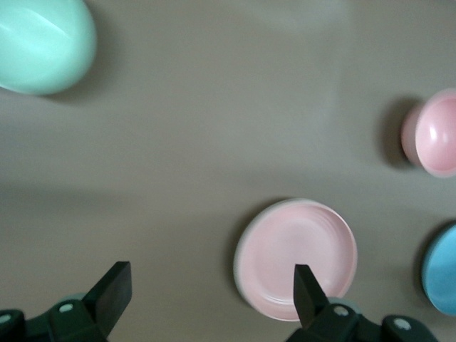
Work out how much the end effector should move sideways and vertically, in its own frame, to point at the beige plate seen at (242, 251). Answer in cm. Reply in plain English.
It's 2.8 centimeters right and 7.3 centimeters down.
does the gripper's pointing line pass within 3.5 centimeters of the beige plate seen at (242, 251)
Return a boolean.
False
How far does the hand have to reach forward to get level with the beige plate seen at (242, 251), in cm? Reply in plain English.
Roughly 24.0 centimeters.
